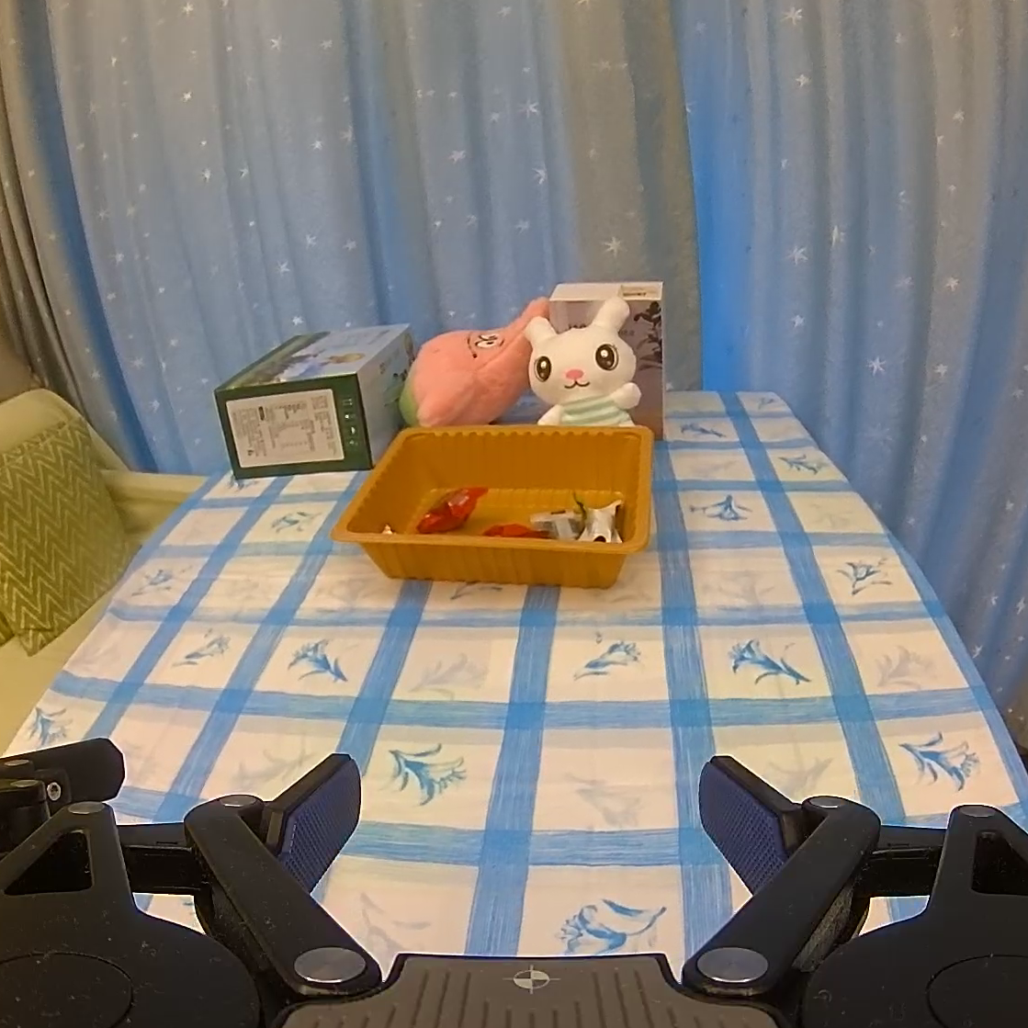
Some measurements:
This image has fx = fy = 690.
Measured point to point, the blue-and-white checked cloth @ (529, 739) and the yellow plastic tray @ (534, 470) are 0.347 meters apart.
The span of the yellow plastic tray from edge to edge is 0.273 meters.
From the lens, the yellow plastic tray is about 0.722 meters away.
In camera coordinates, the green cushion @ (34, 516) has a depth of 1.127 meters.
